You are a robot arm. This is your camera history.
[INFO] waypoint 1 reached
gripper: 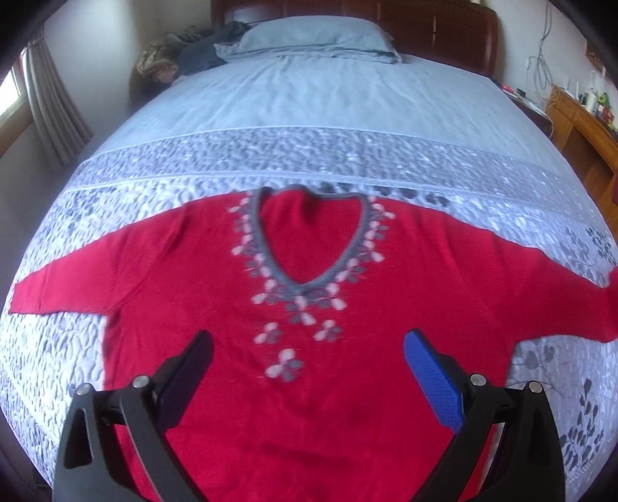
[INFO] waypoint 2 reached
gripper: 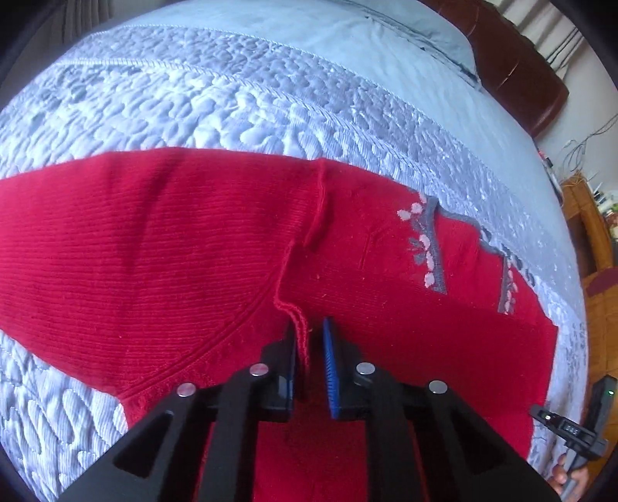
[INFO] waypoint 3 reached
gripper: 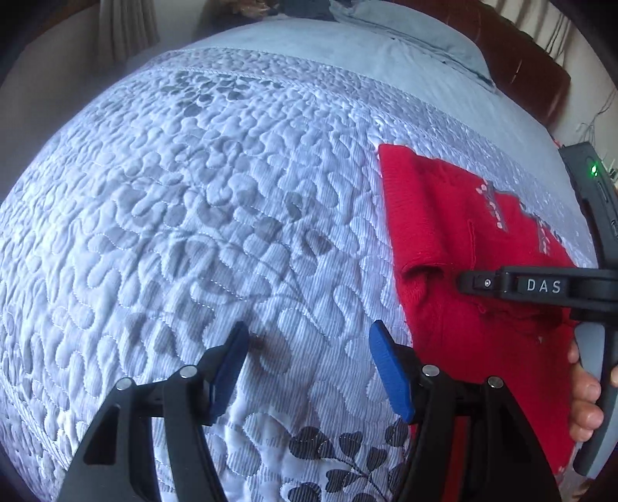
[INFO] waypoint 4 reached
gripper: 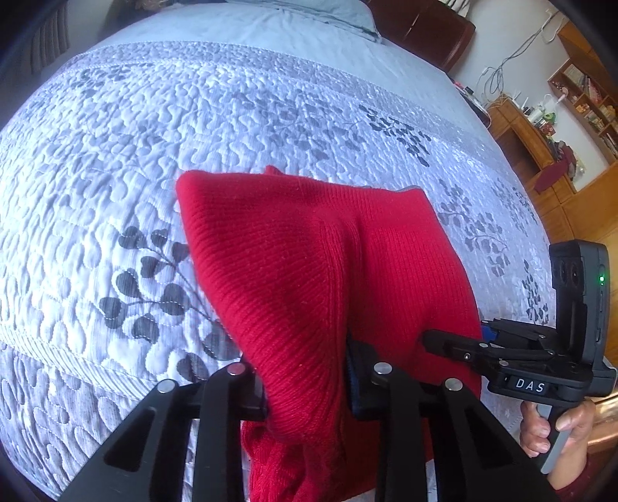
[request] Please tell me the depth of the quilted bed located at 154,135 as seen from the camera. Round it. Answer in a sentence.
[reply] Along the camera's viewing axis, the quilted bed located at 154,135 is 0.20 m out.
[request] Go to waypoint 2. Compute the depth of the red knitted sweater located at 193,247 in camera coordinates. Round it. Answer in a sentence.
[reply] The distance from the camera to the red knitted sweater located at 193,247 is 0.11 m.
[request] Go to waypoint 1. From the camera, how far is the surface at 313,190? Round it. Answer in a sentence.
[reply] The depth of the surface at 313,190 is 0.32 m.
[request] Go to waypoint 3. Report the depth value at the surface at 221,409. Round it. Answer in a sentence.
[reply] The surface at 221,409 is at a depth of 0.07 m.
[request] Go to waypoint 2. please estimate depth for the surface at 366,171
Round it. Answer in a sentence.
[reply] The surface at 366,171 appears at a camera distance of 0.18 m.
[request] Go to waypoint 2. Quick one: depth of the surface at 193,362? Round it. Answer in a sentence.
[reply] The scene depth at the surface at 193,362 is 0.09 m.
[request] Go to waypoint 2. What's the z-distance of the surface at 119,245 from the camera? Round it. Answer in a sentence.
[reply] Relative to the camera, the surface at 119,245 sits at a depth of 0.09 m.
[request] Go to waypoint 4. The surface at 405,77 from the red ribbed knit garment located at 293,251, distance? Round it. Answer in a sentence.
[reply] The vector from the surface at 405,77 to the red ribbed knit garment located at 293,251 has a length of 0.92 m.
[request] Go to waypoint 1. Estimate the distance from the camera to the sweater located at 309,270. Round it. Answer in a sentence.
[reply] The sweater located at 309,270 is at a depth of 0.25 m.
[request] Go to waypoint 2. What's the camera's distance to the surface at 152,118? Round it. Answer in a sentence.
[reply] The distance between the lens and the surface at 152,118 is 0.13 m.
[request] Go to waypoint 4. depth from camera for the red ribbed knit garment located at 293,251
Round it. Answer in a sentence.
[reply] The red ribbed knit garment located at 293,251 has a depth from the camera of 0.11 m.
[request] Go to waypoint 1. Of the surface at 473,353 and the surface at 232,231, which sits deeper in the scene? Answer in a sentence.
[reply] Between the surface at 473,353 and the surface at 232,231, the greater distance from the camera belongs to the surface at 232,231.
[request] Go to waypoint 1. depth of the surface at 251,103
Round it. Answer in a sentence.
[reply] The surface at 251,103 has a depth from the camera of 0.50 m.
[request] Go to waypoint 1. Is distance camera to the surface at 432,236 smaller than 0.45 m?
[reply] yes
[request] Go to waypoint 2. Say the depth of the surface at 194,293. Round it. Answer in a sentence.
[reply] The image puts the surface at 194,293 at a depth of 0.11 m.
